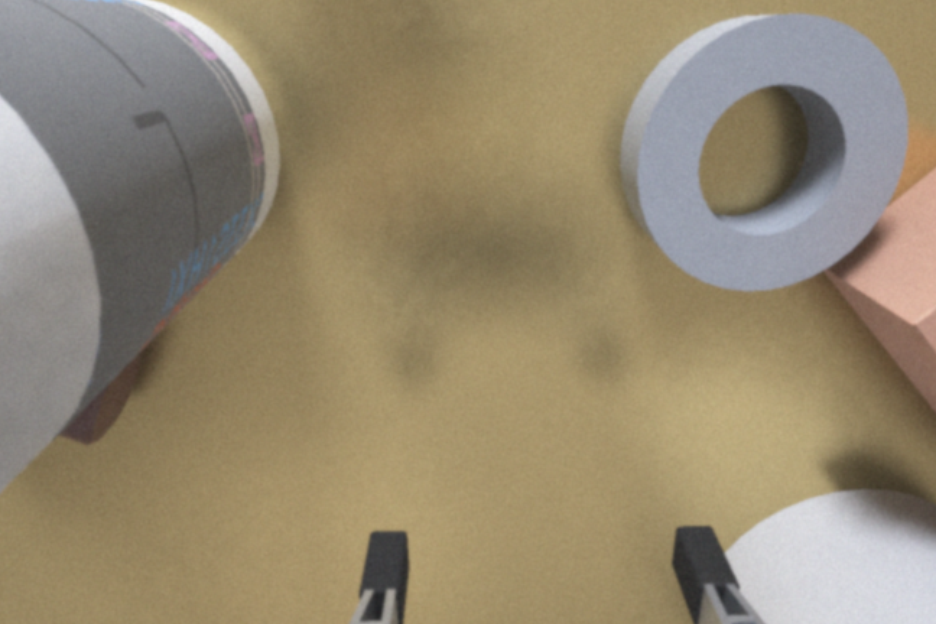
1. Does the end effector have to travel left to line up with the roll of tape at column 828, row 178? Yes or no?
no
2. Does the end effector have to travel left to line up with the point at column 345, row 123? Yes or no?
yes
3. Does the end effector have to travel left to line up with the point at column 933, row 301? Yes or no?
no
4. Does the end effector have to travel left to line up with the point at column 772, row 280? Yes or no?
no
